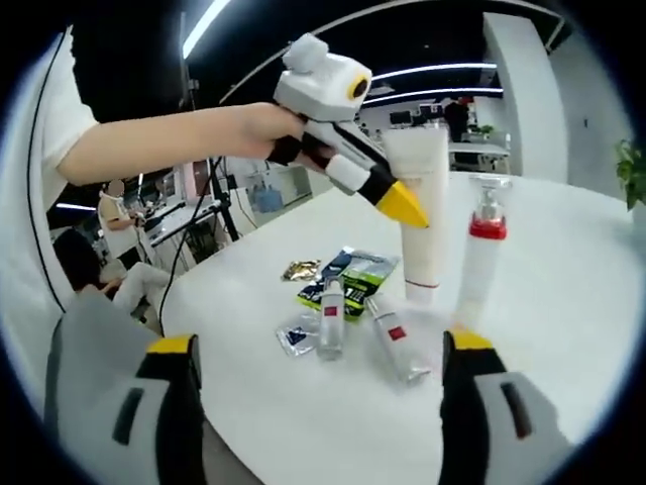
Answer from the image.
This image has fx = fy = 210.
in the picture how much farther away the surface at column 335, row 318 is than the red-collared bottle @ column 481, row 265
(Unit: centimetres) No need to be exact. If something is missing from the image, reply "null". around 8 centimeters
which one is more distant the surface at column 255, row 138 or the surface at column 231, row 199 the surface at column 231, row 199
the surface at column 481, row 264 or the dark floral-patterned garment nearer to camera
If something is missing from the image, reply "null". null
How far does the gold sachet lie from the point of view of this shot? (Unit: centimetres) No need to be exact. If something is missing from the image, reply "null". around 40 centimeters
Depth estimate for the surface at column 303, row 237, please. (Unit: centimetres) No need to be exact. around 53 centimeters
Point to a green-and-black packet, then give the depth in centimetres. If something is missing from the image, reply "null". column 354, row 275, 33 centimeters
